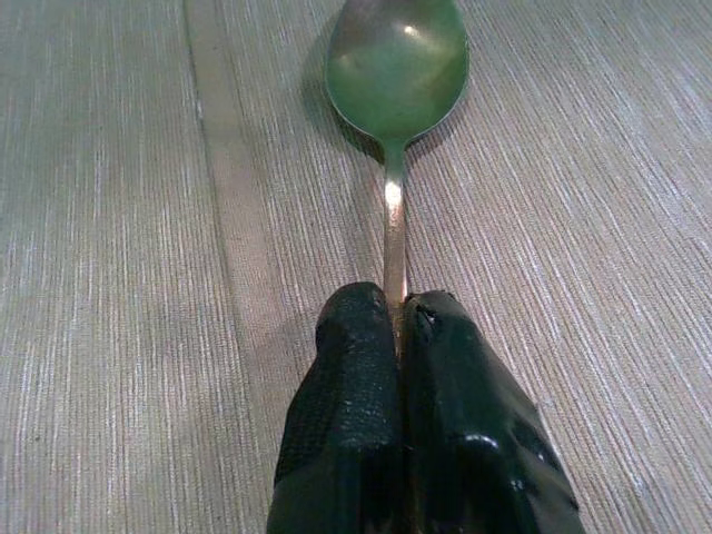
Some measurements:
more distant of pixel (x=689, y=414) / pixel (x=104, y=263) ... Pixel (x=104, y=263)
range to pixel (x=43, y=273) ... 13cm
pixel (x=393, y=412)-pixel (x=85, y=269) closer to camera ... Pixel (x=393, y=412)
